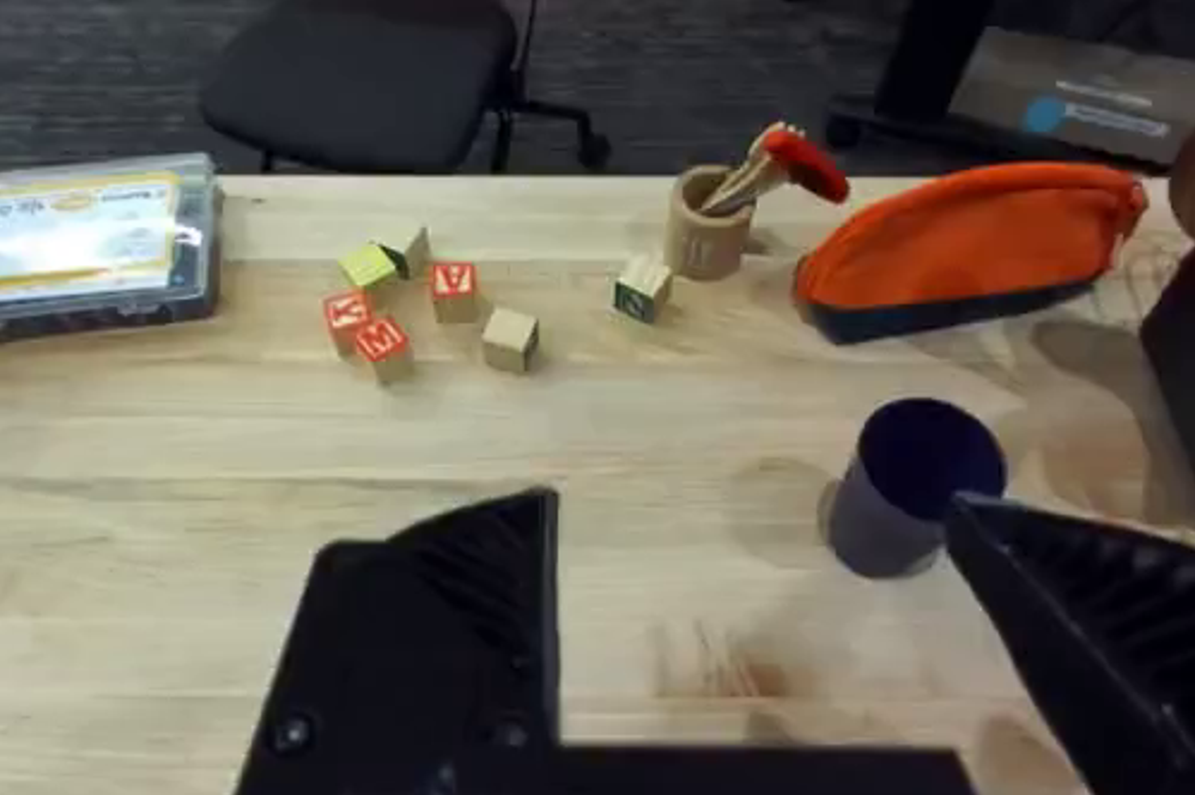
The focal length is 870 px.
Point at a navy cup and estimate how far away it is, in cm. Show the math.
Pixel: (911, 487)
Edges: (834, 553), (975, 417)
Size in pixels = sqrt((975 - 834)^2 + (553 - 417)^2) = 196 px
True size ≈ 11.3 cm
Distance from the camera = focal length * true size / size in pixels = 870 * 11.3 / 196 = 50.2 cm
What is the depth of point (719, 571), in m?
0.531
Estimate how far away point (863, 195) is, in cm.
69.0
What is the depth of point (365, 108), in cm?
135.3
